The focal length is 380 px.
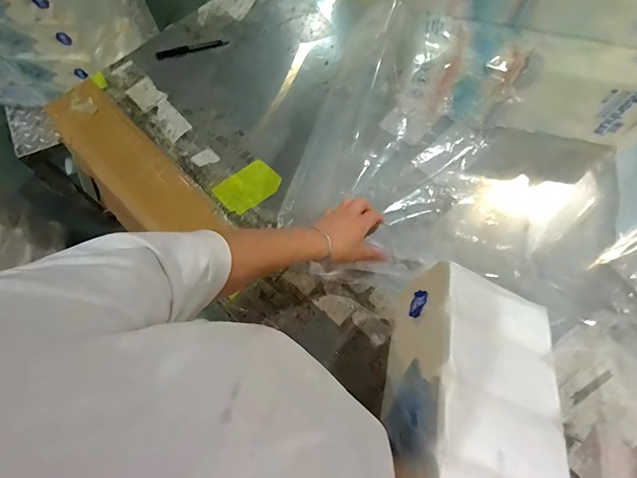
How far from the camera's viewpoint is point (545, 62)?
0.575 metres

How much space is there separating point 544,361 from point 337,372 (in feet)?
0.828

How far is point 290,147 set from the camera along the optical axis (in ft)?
2.176

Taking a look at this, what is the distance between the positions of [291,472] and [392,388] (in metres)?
0.194

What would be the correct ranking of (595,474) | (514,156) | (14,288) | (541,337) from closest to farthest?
(14,288) → (541,337) → (595,474) → (514,156)

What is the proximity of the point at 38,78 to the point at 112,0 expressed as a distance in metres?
0.285

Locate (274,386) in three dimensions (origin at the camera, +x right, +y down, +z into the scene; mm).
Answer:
(-30, 101, 255)

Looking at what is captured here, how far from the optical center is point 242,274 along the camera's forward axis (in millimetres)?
380

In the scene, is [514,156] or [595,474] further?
[514,156]

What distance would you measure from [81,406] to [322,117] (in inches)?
18.14

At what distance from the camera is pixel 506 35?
23.45 inches

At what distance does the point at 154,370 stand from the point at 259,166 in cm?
48.1

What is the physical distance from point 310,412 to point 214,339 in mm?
84

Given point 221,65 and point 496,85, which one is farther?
point 221,65

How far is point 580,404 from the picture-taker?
525 millimetres

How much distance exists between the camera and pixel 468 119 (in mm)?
672

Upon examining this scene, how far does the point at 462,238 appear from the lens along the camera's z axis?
1.957 ft

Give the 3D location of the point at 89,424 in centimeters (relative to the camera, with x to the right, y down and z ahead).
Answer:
(-10.5, 8.5, 16.6)

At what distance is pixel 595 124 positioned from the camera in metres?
0.629

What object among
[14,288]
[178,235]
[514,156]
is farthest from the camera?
[514,156]

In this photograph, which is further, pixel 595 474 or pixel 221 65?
pixel 221 65

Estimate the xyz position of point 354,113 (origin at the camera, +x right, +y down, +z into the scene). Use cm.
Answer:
(4.9, -17.9, 54.3)

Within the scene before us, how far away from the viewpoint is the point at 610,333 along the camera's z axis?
56.0 centimetres
